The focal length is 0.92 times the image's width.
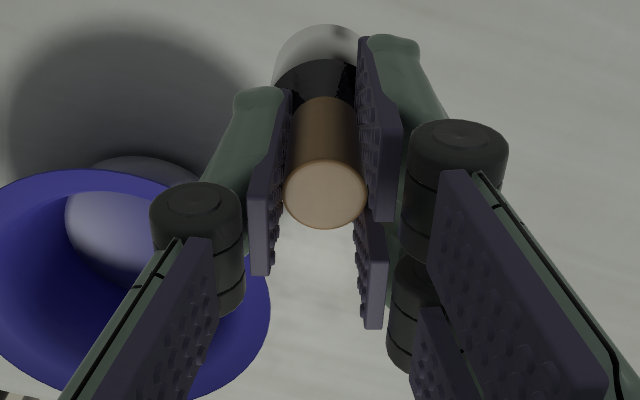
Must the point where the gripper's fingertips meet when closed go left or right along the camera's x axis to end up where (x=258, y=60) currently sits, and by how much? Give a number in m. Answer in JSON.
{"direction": "left", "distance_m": 0.028}

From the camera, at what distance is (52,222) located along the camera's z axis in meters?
0.29

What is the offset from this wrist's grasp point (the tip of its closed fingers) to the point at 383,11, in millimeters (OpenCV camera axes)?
(26, -70, 119)

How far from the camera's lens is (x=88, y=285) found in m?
0.31

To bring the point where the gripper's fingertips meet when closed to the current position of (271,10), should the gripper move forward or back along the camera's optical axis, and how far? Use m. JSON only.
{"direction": "forward", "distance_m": 0.119}

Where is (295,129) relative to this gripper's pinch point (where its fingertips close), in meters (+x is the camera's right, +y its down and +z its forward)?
(-0.006, -0.006, -0.001)

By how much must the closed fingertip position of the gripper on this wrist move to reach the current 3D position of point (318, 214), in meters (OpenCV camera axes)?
(-0.001, 0.012, -0.011)

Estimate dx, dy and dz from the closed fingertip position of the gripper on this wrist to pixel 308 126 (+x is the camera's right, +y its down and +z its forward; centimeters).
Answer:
(-0.3, -0.6, -0.4)

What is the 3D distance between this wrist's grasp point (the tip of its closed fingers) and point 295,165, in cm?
1.7

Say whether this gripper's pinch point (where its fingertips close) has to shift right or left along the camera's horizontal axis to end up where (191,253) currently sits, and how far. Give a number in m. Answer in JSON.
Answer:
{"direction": "left", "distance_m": 0.019}

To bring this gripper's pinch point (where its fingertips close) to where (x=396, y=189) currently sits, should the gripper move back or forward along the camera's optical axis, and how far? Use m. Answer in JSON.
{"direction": "back", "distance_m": 0.031}

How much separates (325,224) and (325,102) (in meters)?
0.03

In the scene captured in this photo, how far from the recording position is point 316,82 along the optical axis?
0.457 ft

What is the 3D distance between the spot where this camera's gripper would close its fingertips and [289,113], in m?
0.02

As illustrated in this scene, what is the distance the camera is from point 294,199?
4.62 inches

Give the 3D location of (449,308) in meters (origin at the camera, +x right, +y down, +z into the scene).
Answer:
(0.018, 0.015, 0.082)

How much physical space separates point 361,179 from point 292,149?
1.7cm

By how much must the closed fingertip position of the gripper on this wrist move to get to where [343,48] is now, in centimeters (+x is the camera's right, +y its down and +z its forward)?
(0.5, -2.9, 1.8)

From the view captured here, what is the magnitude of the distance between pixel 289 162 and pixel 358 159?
0.55 inches

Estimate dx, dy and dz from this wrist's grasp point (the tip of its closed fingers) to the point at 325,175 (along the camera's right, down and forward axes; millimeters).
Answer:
(1, 5, -16)
